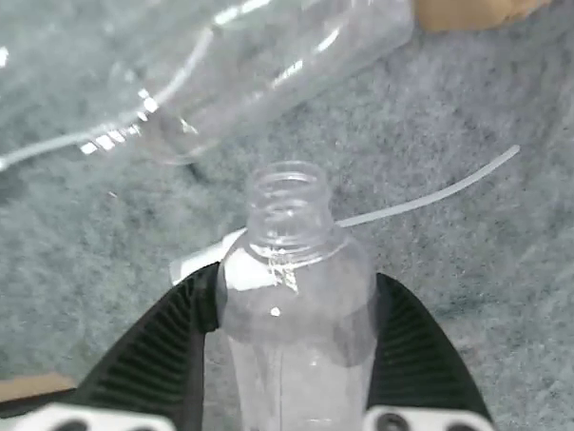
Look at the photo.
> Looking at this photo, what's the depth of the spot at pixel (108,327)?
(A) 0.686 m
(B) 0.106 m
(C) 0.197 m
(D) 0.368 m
C
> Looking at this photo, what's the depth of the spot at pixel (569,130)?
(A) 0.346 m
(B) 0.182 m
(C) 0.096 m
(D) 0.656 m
B
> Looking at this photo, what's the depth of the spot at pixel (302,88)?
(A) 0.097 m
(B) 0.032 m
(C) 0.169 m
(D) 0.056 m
C
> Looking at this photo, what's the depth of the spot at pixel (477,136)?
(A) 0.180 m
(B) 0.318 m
A
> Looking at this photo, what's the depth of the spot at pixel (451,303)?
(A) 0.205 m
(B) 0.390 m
A
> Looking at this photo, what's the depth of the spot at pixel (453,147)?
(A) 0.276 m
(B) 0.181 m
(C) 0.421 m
B
